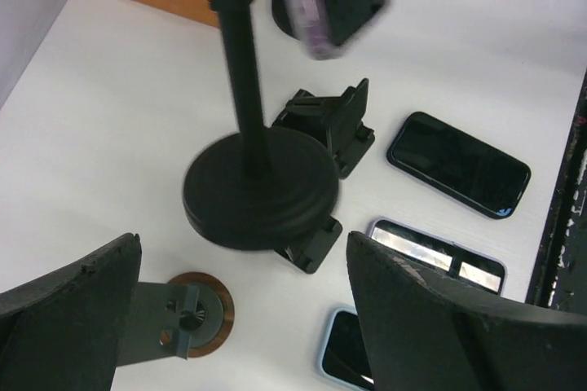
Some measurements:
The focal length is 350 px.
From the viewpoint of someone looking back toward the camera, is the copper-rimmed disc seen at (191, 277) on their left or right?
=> Right.
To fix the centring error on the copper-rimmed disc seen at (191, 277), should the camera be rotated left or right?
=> Left.
